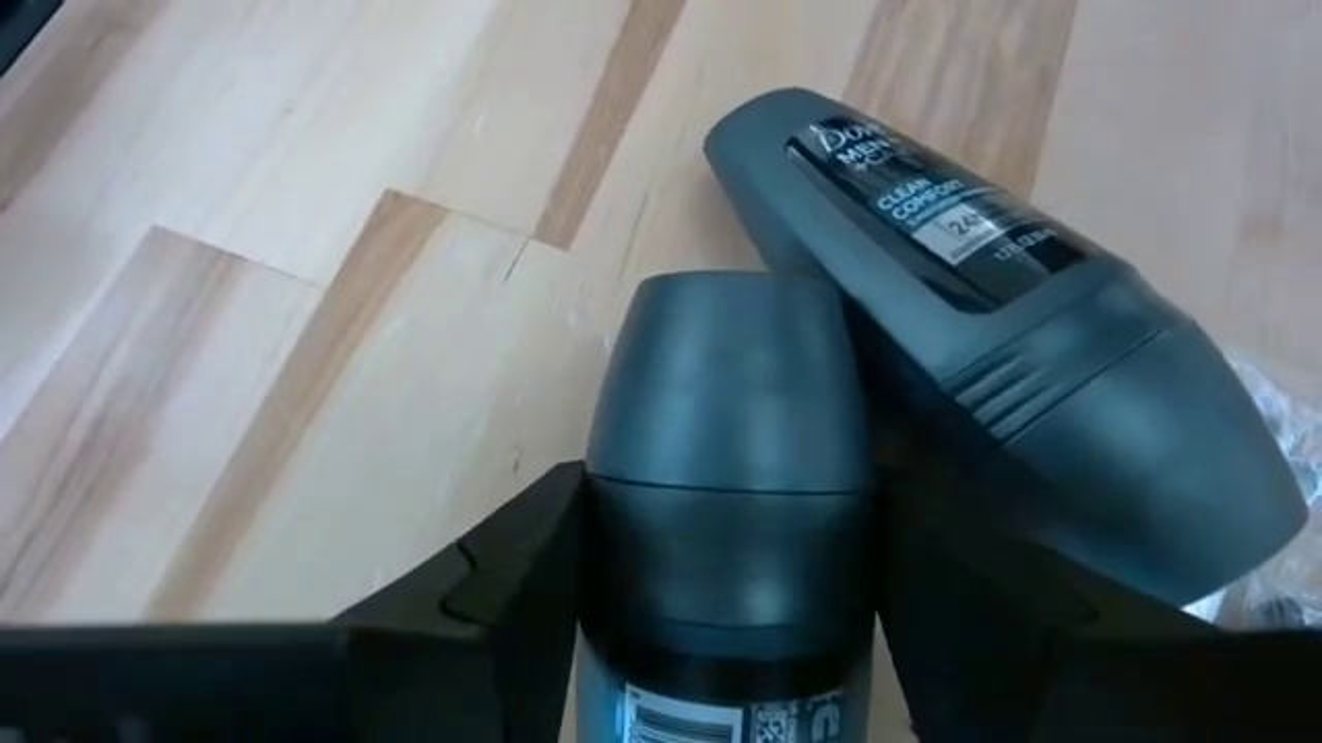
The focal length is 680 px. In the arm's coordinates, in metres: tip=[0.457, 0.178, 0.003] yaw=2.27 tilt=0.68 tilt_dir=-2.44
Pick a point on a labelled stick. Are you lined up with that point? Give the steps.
Labelled stick: at (971, 292)
Spot straight below the gripper: (725, 490)
Gap right in the image ≈ 0.031 m
Gap up in the image ≈ 0.023 m
Image right, in the arm's axes = (cos(yaw), sin(yaw)) = (cos(2.27), sin(2.27)) = (-0.644, 0.765)
Image up, in the arm's axes = (-sin(yaw), cos(yaw)) = (-0.765, -0.644)
Move = gap right * image right + gap up * image up = 0.031 * (-0.644, 0.765) + 0.023 * (-0.765, -0.644) = (-0.038, 0.009) m
New position = tip + move = (0.457, 0.178) + (-0.038, 0.009) = (0.419, 0.187) m
Distance to move = sqrt((-0.038)^2 + 0.009^2) = 0.039 m
Lined up (within 0.02 m)? 0.039 >= 0.02, so no
